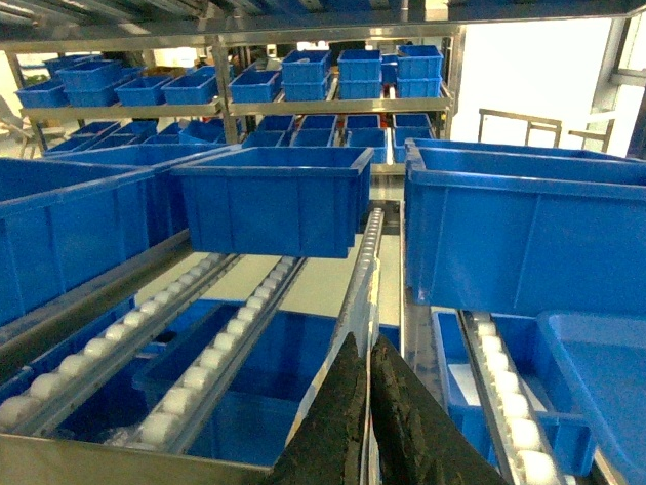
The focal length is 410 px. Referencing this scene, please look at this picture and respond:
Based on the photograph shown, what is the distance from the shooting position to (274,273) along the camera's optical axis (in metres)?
0.693

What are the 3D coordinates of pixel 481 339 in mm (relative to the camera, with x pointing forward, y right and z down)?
(444, 174, 107)

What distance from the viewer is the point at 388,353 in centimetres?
8.7

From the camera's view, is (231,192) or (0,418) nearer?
(0,418)

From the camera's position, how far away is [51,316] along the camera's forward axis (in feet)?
1.663

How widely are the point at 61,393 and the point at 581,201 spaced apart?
552 millimetres

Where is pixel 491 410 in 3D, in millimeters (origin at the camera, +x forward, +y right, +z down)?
(358, 150, 150)

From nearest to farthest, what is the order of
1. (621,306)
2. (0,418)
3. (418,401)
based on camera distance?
1. (418,401)
2. (0,418)
3. (621,306)

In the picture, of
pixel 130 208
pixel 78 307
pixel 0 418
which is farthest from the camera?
pixel 130 208

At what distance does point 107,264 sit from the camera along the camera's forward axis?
61.7cm

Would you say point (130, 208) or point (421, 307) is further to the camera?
point (130, 208)

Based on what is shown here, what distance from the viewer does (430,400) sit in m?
0.075

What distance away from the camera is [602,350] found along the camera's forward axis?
431mm

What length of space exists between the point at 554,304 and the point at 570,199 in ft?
0.404

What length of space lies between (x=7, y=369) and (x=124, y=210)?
0.286 m

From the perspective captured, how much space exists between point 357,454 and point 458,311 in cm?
46.2

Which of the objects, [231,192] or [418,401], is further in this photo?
[231,192]

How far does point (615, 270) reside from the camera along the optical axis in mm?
430

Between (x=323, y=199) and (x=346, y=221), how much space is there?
5.5 centimetres

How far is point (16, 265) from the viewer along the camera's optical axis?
0.482 meters

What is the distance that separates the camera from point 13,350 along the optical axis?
1.476ft

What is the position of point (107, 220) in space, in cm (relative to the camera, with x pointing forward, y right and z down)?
(61.9, -32.3, -3.2)

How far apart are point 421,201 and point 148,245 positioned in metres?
0.490
